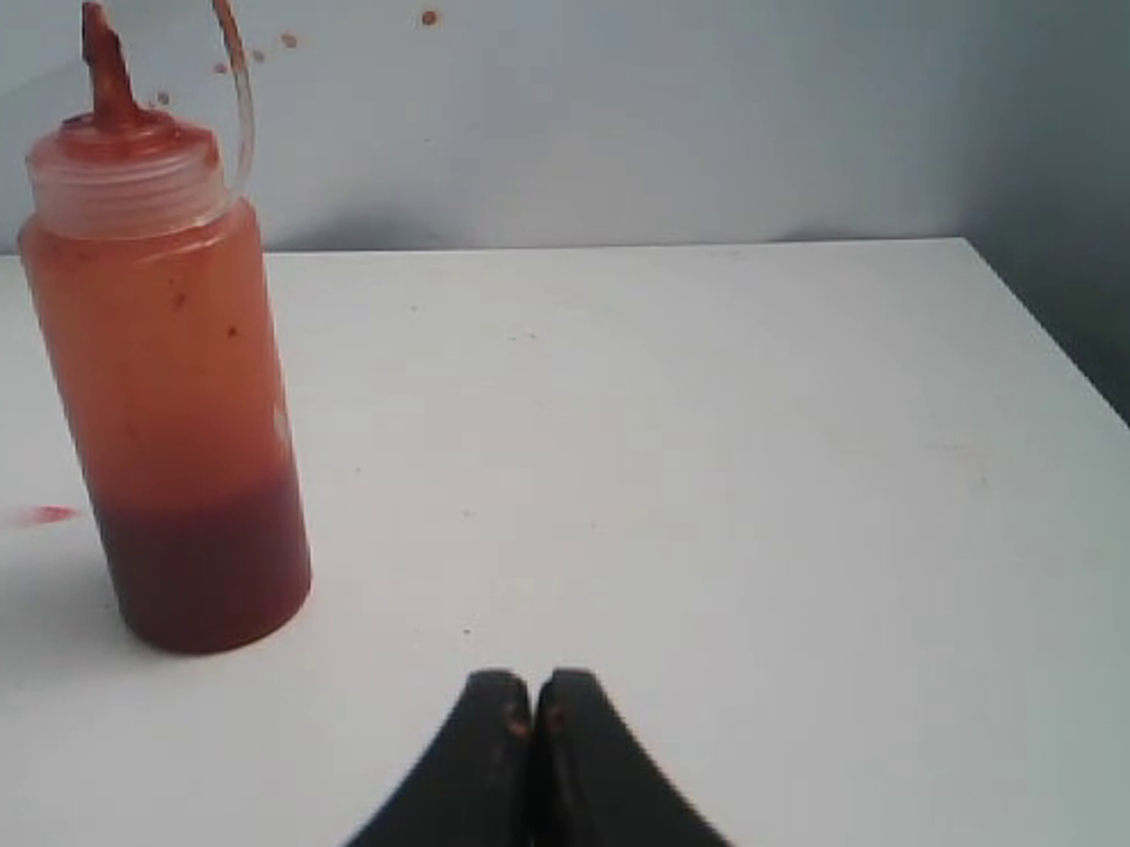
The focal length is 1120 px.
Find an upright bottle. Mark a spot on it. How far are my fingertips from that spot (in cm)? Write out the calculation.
Where the fingertips would meet: pixel (529, 810), depth ≈ 12.0 cm
Upright bottle: pixel (172, 370), depth ≈ 33.8 cm
Forward = object depth − fingertip depth = 33.8 − 12.0 = 21.8 cm
Right of the fingertips ≈ -10.4 cm
Down from the fingertips ≈ -7.1 cm
Distance = √(forward² + right² + down²) = √(21.8² + (-10.4)² + (-7.1)²) = 25.2 cm
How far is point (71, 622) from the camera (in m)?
0.413
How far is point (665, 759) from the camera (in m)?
0.354
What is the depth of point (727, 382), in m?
0.562
